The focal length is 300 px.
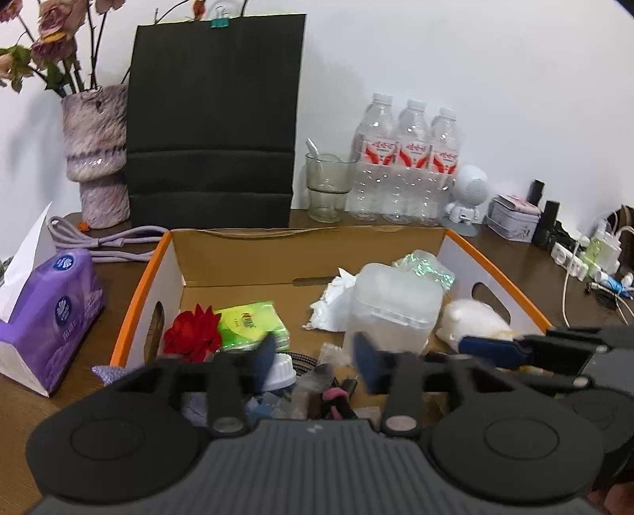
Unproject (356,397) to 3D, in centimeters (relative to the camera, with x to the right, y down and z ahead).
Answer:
(3.2, 10.4, 21.6)

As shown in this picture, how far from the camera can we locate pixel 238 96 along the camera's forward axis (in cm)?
34.0

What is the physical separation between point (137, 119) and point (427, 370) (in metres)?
0.444

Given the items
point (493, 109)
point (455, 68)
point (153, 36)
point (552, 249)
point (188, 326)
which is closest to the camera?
point (188, 326)

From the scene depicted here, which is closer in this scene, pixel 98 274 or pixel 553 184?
pixel 98 274

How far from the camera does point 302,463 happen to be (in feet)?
0.157

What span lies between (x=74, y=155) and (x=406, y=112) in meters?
0.555

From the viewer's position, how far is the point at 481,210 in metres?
0.590

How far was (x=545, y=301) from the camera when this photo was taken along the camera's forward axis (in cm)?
35.8

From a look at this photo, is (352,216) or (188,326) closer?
(188,326)

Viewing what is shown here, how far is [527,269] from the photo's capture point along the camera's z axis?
0.441 meters

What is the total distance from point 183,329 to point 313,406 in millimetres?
111

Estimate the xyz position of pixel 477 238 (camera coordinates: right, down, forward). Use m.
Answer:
(0.316, -0.053, 0.521)

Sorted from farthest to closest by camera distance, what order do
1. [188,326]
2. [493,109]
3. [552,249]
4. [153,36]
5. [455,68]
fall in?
[552,249], [493,109], [455,68], [153,36], [188,326]

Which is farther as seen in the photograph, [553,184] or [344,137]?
[553,184]

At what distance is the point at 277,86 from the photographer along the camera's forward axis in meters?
0.337

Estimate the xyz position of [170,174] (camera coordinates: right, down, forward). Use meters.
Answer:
(-0.209, -0.131, 0.376)

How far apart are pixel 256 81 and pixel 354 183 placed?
23.7 cm

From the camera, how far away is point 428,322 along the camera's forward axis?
19.5 cm

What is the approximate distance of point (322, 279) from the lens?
343 mm

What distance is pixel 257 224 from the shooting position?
1.423ft

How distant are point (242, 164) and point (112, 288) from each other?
0.782ft

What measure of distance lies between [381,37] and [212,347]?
1.718 ft
